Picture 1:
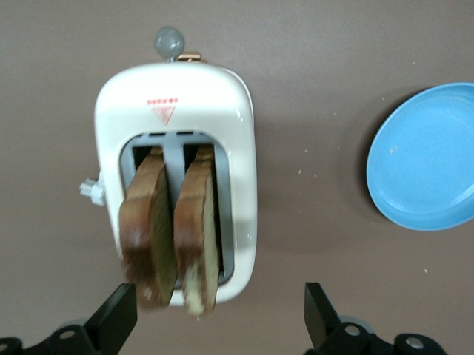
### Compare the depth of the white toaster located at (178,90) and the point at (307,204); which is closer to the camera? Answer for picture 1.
white toaster located at (178,90)

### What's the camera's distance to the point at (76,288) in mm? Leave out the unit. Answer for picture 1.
465

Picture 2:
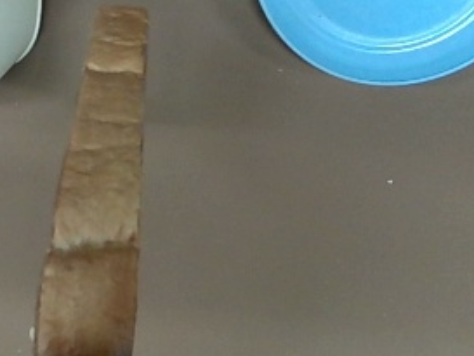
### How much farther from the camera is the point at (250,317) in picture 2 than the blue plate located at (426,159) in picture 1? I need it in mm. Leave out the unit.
233

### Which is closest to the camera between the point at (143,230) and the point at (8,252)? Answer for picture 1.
point at (143,230)

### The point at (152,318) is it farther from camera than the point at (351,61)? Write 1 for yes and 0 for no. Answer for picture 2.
1

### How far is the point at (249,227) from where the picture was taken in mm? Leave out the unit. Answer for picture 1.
251

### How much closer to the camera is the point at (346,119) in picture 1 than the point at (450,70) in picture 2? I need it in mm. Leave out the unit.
111

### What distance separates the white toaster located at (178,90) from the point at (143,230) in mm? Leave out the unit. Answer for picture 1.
103

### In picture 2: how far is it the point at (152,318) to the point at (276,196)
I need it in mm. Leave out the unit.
165

